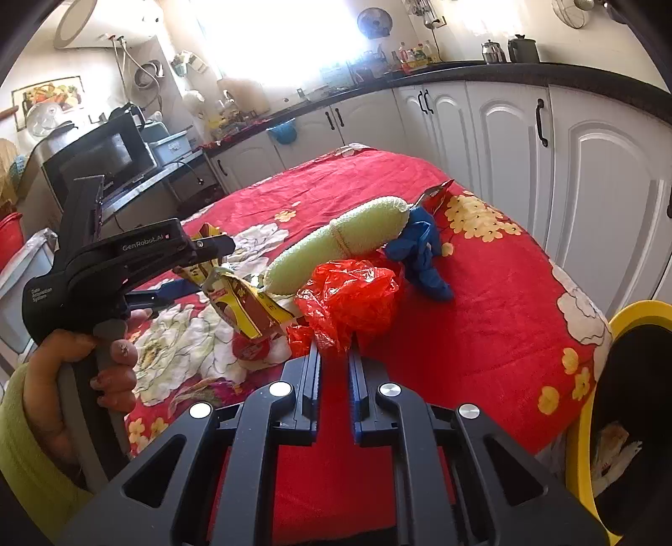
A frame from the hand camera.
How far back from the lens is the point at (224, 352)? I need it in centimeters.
21.7 cm
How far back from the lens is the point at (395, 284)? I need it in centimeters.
12.6 cm
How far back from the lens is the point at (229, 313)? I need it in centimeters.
17.2 cm
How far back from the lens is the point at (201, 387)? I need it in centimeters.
19.0 cm
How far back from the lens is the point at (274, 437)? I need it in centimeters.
6.3 cm
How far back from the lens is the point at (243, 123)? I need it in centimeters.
156.9 cm
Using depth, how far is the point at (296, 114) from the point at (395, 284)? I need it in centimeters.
160.6 cm
